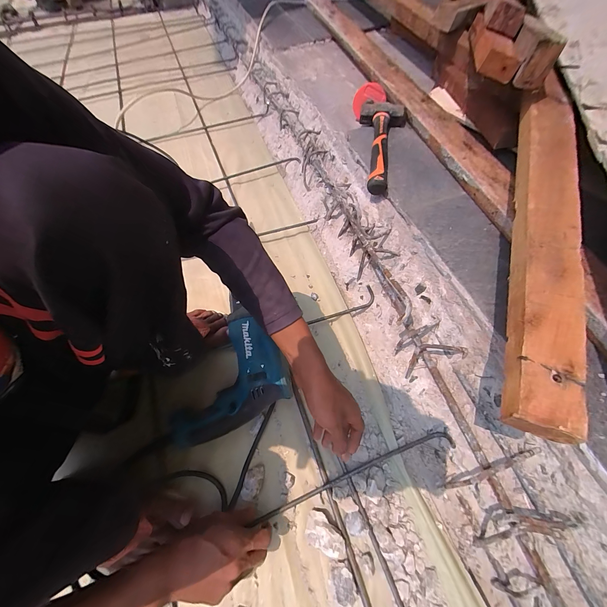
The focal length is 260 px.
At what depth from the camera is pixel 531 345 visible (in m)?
0.259

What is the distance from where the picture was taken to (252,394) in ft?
1.311

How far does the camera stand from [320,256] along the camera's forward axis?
63.4cm

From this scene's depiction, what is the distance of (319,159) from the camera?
0.671 meters

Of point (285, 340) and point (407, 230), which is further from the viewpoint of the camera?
point (407, 230)

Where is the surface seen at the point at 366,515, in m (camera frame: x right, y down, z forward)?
(0.091, 0.307, 0.382)

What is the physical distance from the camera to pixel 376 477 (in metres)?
0.388

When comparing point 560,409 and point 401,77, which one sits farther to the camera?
point 401,77

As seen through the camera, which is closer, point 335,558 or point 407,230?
point 335,558

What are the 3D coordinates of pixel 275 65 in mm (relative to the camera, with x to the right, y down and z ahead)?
(-91, -773, 858)

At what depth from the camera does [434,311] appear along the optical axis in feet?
1.458

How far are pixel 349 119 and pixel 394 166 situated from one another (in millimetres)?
211

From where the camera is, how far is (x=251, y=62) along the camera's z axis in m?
0.986

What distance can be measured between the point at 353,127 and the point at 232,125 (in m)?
0.479

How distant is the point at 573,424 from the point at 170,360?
1.458 ft

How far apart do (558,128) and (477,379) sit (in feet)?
1.256

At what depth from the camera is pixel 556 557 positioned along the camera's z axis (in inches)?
12.34

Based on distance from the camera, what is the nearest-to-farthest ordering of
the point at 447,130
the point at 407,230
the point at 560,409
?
the point at 560,409 → the point at 407,230 → the point at 447,130

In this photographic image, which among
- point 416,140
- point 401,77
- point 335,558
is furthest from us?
point 401,77

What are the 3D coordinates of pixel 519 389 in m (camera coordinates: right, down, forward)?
(0.201, 0.080, 0.246)

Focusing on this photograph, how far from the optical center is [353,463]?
0.417 m

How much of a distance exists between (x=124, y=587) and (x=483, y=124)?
0.909m

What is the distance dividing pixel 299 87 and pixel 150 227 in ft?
2.687
